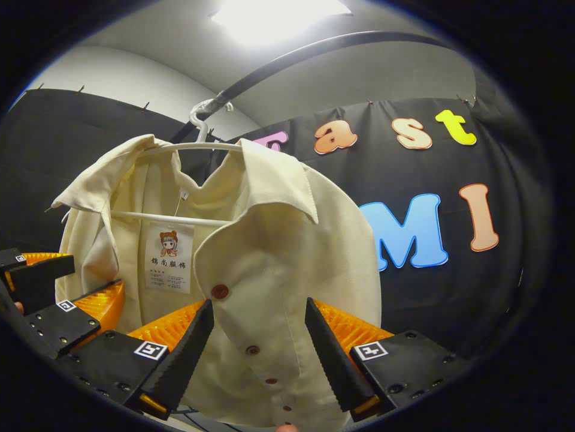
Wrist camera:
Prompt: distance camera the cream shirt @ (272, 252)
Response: That's 16cm.

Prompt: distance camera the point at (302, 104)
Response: That's 225cm.

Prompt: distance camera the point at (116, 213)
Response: That's 15cm.

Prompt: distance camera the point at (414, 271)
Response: That's 55cm.

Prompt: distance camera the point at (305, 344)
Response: That's 16cm.

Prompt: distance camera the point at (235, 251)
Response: That's 15cm.

